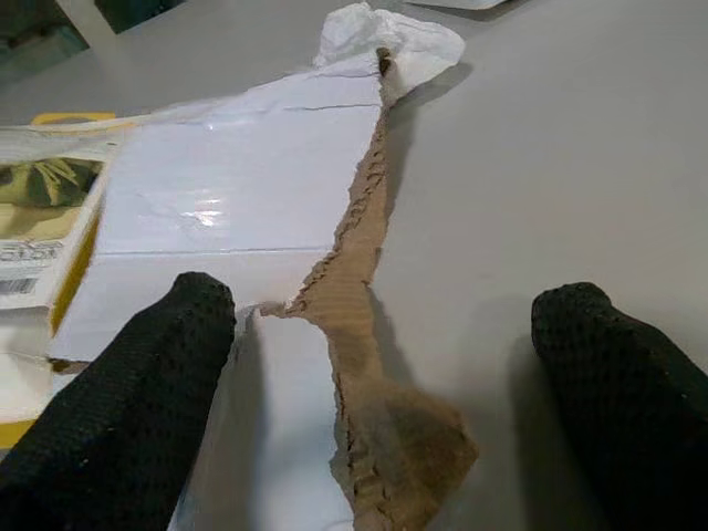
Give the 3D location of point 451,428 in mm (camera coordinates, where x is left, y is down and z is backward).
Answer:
(-18, 30, -80)

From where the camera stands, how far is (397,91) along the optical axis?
197 mm

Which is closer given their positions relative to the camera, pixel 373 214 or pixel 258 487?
pixel 258 487

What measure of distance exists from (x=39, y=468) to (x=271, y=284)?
7.9cm

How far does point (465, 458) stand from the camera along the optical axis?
79 mm

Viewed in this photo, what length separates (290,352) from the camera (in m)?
0.097

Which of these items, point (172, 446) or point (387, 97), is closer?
point (172, 446)

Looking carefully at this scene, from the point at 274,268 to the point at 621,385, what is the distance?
0.091m

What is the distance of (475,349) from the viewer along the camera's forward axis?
110 millimetres

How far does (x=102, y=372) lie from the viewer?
0.063 metres

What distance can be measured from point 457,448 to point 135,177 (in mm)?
147

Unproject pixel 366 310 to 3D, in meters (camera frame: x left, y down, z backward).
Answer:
(-0.004, 0.012, -0.115)

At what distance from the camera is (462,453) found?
79 millimetres

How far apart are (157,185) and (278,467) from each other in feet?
0.383

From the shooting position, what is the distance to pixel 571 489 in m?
0.084

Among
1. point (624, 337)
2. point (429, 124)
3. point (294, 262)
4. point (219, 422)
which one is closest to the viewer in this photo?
point (624, 337)

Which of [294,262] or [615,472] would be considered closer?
[615,472]

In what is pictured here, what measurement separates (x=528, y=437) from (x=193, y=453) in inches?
2.58

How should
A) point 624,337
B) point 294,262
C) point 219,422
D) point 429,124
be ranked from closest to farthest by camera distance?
point 624,337 < point 219,422 < point 294,262 < point 429,124

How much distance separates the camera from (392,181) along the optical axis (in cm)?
17.1

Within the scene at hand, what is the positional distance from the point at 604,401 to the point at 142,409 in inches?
2.82

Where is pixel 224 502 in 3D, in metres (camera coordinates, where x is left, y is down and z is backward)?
(0.024, 0.045, -0.082)

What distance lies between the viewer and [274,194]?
14.9 centimetres
